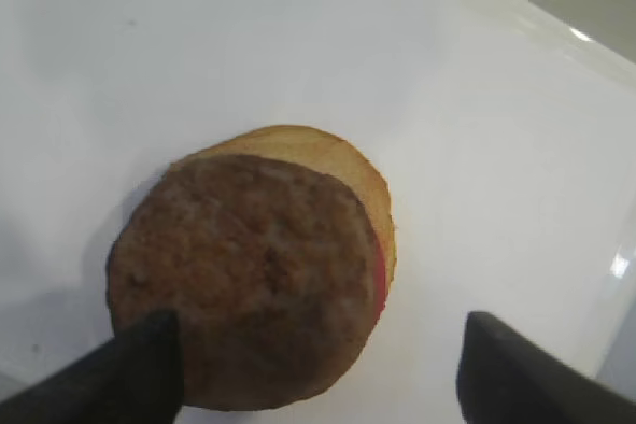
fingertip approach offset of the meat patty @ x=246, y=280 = 50 millimeters.
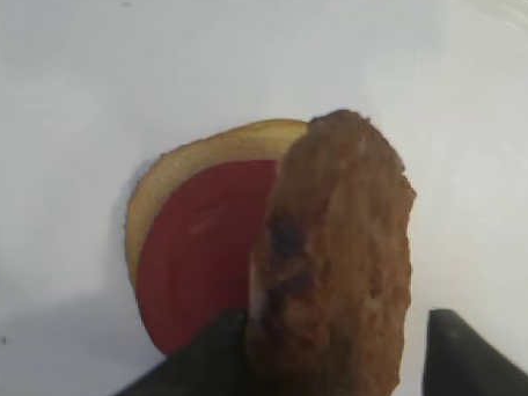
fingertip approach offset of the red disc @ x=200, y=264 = 63 millimeters.
